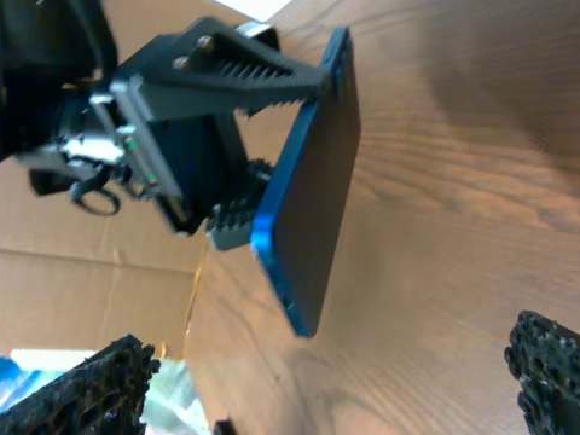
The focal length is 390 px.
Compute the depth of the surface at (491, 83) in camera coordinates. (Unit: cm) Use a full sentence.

The surface at (491, 83) has a depth from the camera of 29.1 cm.

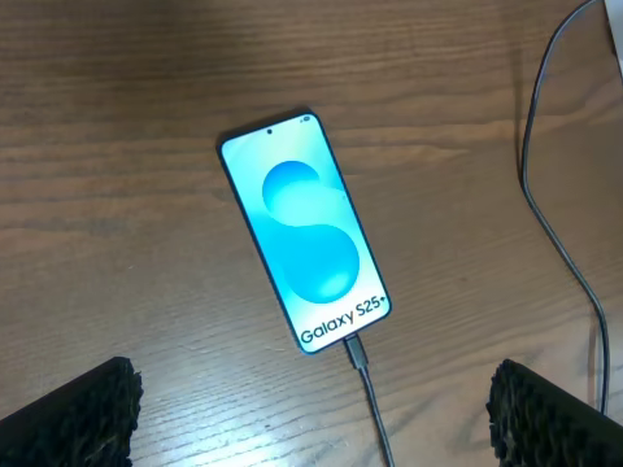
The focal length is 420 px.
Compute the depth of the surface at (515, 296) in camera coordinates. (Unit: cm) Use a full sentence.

The surface at (515, 296) has a depth from the camera of 35.3 cm.

